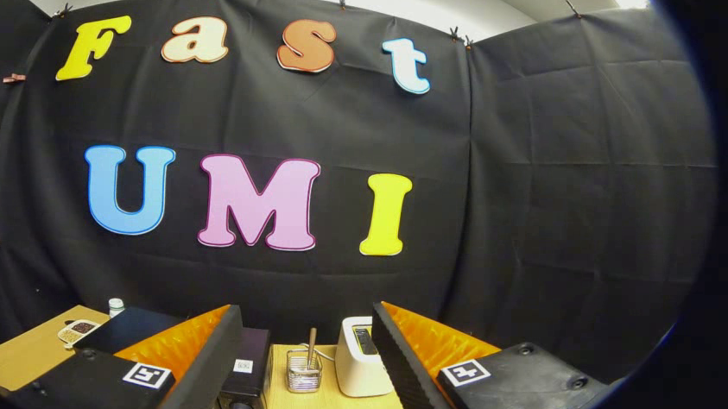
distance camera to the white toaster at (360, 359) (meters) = 0.473
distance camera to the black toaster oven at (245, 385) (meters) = 0.304
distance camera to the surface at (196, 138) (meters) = 0.722
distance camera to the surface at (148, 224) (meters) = 0.677
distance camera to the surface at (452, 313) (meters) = 1.053
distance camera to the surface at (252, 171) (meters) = 0.787
